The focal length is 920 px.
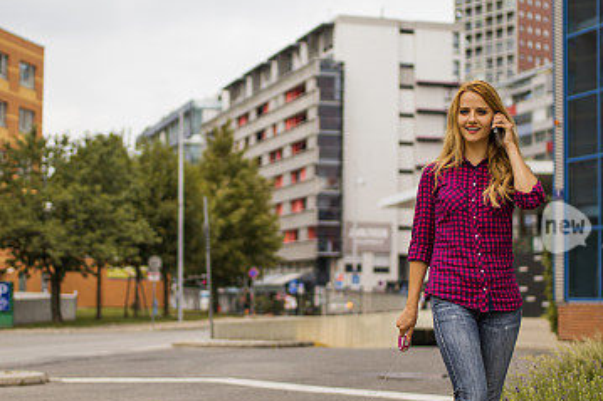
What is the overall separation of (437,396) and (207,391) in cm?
293

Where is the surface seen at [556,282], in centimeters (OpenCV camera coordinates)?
(581, 190, 2141)

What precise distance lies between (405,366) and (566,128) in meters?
8.17

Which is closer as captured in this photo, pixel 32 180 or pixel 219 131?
pixel 32 180

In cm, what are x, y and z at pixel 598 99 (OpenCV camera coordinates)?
(647, -219, 2065)

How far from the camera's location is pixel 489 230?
4389mm

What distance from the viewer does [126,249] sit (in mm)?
38892

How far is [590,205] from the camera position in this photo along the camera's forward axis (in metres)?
20.6

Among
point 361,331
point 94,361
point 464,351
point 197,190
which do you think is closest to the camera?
point 464,351

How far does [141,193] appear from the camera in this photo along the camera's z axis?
4458cm

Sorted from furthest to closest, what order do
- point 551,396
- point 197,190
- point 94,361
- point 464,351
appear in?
point 197,190 → point 94,361 → point 551,396 → point 464,351

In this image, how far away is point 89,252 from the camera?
3712 centimetres

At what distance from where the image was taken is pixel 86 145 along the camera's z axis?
40426mm

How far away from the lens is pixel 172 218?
50.2 metres

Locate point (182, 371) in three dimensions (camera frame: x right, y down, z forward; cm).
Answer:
(-202, 290, 1535)

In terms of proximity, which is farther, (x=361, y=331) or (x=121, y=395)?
(x=361, y=331)

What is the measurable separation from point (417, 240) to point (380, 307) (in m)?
38.1

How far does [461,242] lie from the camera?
14.5 ft

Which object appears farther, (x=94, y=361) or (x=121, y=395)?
(x=94, y=361)

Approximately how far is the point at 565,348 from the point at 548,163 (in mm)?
24896

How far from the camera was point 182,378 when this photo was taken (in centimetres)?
1387

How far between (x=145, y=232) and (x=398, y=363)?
2484 cm

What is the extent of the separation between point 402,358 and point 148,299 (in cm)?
4587
